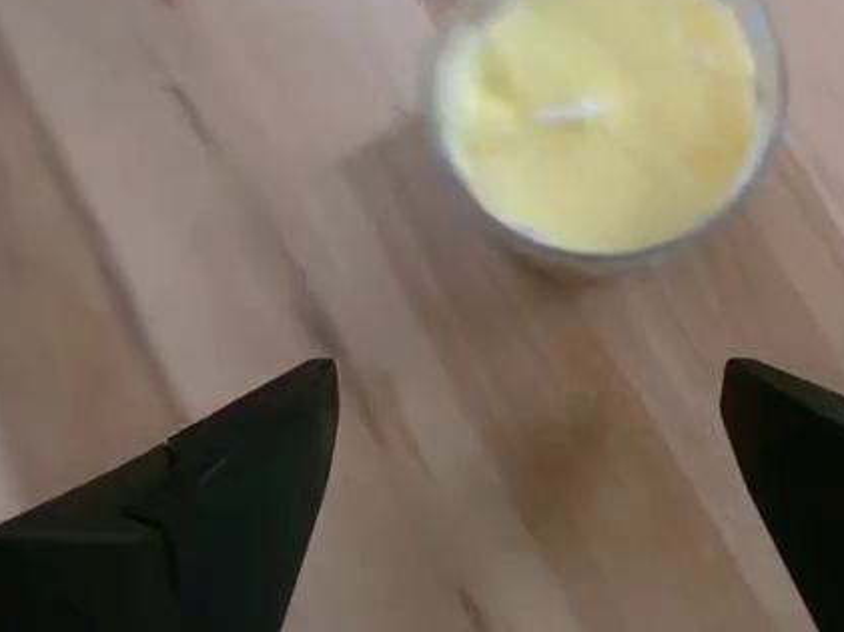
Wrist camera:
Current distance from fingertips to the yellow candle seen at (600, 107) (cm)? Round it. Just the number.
5
